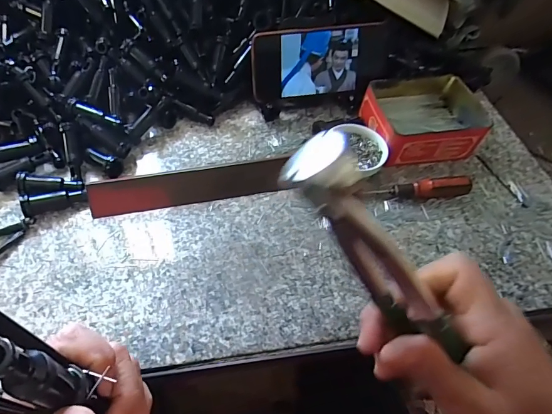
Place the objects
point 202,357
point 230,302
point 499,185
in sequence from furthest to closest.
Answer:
point 499,185 → point 230,302 → point 202,357

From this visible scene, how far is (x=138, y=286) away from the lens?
1.138 ft

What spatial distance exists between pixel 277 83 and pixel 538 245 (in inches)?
13.44

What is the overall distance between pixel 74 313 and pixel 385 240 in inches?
11.64

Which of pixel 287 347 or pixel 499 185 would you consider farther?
pixel 499 185

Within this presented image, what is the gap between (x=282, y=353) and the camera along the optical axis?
0.332 metres

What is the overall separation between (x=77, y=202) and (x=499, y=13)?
26.22 inches

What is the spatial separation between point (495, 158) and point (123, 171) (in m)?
0.456

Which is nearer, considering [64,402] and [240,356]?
[64,402]

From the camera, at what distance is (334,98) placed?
0.543 metres

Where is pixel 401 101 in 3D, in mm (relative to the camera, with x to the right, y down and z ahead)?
(161, -137, 531)

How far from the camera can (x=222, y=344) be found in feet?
1.067

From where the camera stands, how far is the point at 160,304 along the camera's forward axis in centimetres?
34.0

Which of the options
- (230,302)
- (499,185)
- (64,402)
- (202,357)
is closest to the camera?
(64,402)

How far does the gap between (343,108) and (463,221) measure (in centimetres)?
20.9

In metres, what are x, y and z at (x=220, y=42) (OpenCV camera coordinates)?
(-0.074, -0.211, 0.498)

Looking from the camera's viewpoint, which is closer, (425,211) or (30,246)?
(30,246)

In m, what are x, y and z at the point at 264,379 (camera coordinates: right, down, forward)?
(-0.033, 0.446, 0.961)

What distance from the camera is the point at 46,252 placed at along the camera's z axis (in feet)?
1.166

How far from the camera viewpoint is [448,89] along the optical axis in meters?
0.531

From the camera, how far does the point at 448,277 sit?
19.8 centimetres

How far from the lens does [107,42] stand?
46.9cm

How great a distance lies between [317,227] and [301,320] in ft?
0.351
